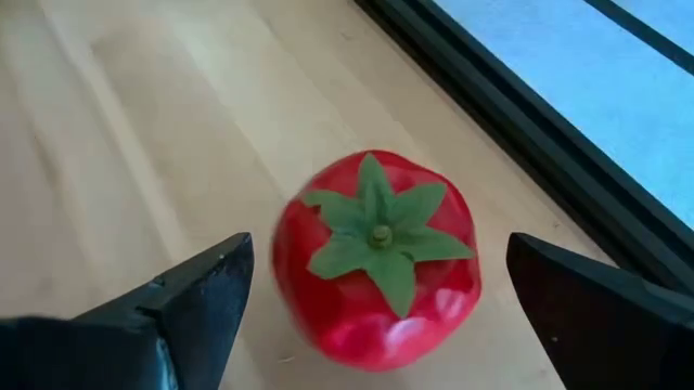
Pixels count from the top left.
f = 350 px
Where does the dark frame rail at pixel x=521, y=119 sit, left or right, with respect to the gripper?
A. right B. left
A
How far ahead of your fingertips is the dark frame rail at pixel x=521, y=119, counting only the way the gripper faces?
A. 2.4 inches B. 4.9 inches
A
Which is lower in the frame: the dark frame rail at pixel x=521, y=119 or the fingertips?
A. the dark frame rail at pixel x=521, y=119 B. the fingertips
B
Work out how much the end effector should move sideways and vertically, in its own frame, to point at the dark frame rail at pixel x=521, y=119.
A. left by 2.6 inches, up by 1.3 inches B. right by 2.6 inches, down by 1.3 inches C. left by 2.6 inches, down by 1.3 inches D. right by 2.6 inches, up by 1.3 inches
D
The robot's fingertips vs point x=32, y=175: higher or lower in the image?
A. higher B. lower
B
